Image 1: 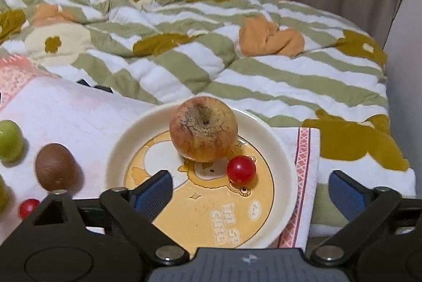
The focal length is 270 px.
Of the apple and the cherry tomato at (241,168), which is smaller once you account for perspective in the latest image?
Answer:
the cherry tomato
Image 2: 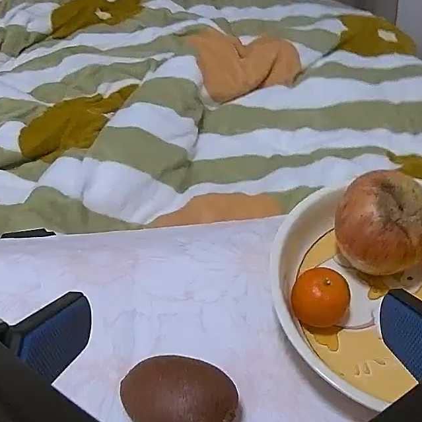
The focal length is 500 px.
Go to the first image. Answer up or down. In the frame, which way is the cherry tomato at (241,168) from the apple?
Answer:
down
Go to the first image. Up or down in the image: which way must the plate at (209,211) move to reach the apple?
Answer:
up
